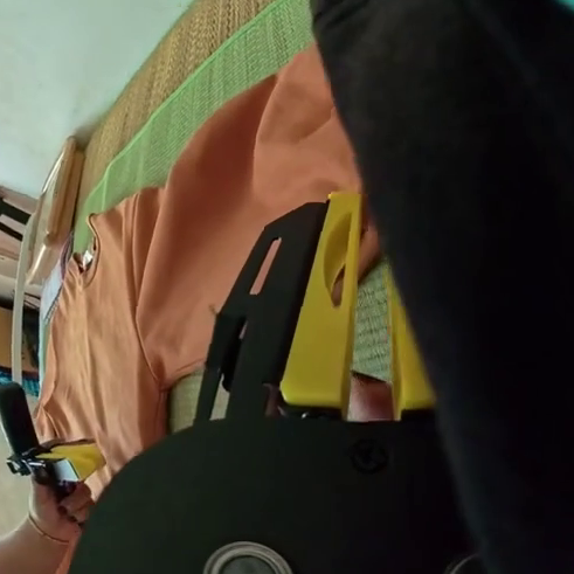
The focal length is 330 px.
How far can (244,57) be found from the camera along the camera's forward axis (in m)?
0.352

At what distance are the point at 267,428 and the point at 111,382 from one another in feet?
1.454

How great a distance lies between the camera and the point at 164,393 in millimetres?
354

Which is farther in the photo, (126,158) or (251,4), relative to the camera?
(126,158)

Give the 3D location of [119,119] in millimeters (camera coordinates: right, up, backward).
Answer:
(-404, 345, -656)

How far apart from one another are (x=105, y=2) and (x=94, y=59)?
0.155 meters

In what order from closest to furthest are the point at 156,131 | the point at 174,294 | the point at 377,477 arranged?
the point at 377,477
the point at 174,294
the point at 156,131

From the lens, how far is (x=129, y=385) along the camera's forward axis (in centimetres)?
37.7

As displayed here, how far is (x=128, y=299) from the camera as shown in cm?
39.5

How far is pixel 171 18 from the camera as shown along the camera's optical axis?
0.558 metres

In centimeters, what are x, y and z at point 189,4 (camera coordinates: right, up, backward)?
(-25.4, 57.4, -53.3)

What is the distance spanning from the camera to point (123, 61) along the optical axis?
0.643 m

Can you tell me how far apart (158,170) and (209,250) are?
0.213 m

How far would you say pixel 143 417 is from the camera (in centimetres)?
36.2

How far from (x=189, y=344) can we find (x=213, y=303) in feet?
0.176

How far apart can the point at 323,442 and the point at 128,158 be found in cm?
62.6

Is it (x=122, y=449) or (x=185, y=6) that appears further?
(x=185, y=6)

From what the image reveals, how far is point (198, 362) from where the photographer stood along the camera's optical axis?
12.21 inches

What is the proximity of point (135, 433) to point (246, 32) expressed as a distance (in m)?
0.534

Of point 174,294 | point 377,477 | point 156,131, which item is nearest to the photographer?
point 377,477

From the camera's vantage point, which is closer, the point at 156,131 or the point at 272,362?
the point at 272,362

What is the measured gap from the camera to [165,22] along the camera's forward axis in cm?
56.7

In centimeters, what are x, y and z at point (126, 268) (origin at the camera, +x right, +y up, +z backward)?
(-20.3, 1.4, -40.3)
